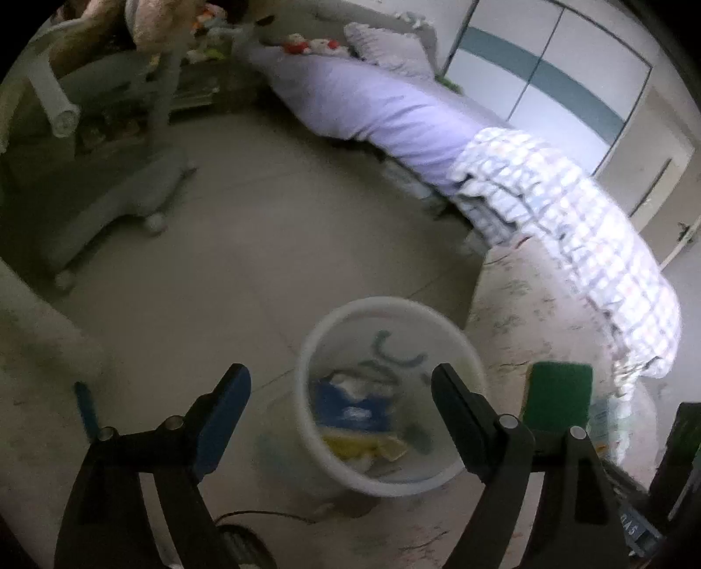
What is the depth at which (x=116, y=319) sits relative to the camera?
413mm

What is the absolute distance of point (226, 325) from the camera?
492mm

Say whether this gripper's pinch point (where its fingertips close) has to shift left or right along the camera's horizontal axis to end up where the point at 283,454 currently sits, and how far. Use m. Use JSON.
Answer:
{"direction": "left", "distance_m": 0.077}

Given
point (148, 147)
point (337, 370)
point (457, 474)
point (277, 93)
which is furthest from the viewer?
point (277, 93)

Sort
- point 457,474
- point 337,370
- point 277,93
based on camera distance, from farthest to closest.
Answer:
1. point 277,93
2. point 337,370
3. point 457,474

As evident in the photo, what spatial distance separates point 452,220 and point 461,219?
0.065 m

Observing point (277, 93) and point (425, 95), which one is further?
point (277, 93)

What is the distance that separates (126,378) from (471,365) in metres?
0.557

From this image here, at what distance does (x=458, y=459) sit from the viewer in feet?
0.574

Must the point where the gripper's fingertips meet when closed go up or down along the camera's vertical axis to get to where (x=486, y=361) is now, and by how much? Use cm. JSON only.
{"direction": "down", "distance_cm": 4.1}

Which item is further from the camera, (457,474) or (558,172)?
(558,172)

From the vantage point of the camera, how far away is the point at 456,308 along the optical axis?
2.266ft

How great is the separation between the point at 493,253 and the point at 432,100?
0.473 metres

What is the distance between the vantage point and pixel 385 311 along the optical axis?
0.850 feet

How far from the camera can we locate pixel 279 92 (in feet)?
2.758

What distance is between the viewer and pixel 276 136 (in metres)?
0.963

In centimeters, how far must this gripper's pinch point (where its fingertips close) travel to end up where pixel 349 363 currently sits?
21.5

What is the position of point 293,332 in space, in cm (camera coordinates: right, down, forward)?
(-9.9, 7.6, 52.7)

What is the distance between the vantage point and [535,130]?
1492 mm

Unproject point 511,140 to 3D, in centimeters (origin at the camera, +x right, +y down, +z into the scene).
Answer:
(35.2, -32.3, 41.3)

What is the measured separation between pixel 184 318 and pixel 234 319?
107 millimetres

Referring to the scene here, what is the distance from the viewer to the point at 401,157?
64.8cm

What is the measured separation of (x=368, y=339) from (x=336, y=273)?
0.358 meters

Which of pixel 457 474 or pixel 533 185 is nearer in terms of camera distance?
pixel 457 474

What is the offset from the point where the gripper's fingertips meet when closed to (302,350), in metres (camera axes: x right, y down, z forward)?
(-0.031, 0.009, 0.074)

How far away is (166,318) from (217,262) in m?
0.176

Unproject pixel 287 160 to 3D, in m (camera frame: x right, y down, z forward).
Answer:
(-0.201, -0.482, 0.866)
